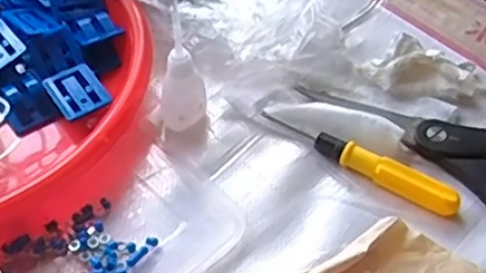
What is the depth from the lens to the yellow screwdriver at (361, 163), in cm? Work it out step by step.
Edges: (261, 114), (459, 207)
Actual span parallel to the image plane: about 14.8 cm
Apparent span = sqrt((459 - 261)^2 + (207 - 114)^2) = 219 px
Focal length: about 680 px
Distance = focal length * actual span / apparent span = 680 * 14.8 / 219 = 46.0 cm
